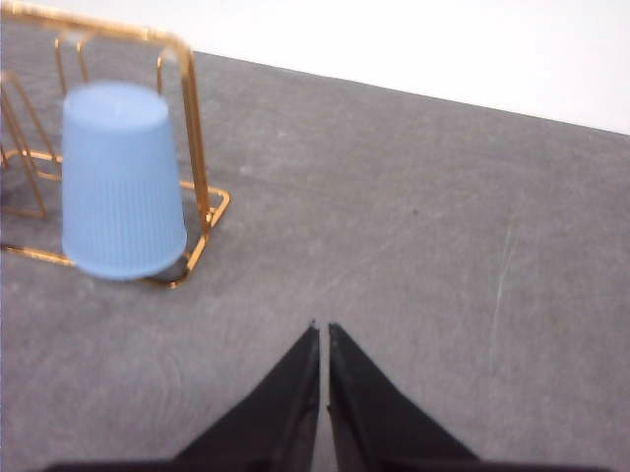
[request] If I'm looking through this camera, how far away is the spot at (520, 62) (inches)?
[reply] 24 in.
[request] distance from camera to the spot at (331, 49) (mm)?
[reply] 652 mm.
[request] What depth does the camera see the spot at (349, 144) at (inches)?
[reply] 21 in.
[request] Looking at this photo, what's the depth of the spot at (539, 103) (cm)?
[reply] 64 cm.
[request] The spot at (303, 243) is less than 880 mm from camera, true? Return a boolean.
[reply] True
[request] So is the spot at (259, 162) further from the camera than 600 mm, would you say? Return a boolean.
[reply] False
